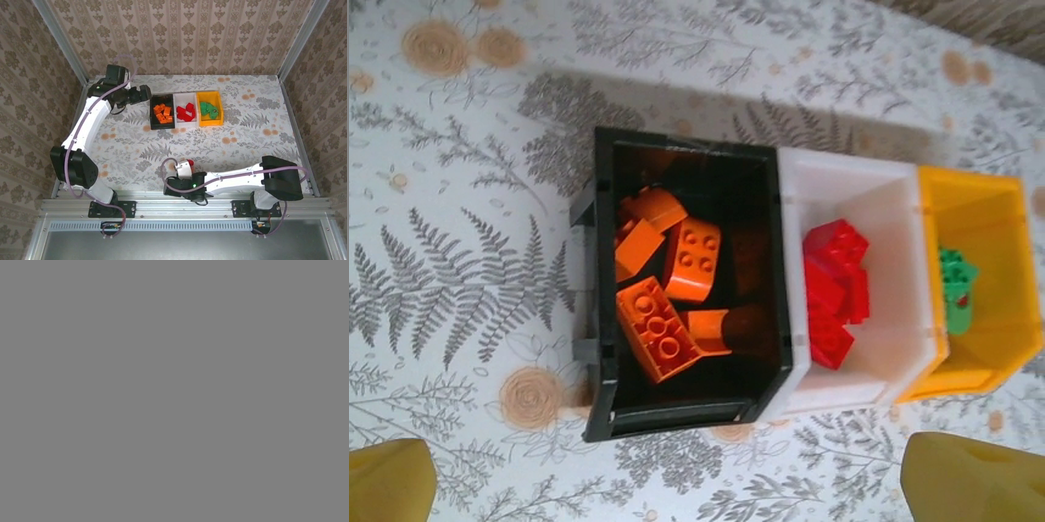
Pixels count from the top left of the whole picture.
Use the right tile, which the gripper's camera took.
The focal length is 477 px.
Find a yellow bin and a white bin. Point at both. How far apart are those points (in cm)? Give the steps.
Yellow bin: at (997, 234), depth: about 39.7 cm
White bin: at (850, 187), depth: about 36.0 cm
Gap across the image: about 14.3 cm
Depth gap = 39.7 - 36.0 = 3.7 cm
Total distance = sqrt(gap across the image^2 + depth gap^2) = sqrt(14.3^2 + 3.7^2) = 14.8 cm
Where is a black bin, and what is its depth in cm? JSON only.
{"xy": [608, 296], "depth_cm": 25.2}
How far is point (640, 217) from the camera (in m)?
0.319
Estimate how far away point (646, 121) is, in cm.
36.0
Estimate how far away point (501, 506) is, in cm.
29.3
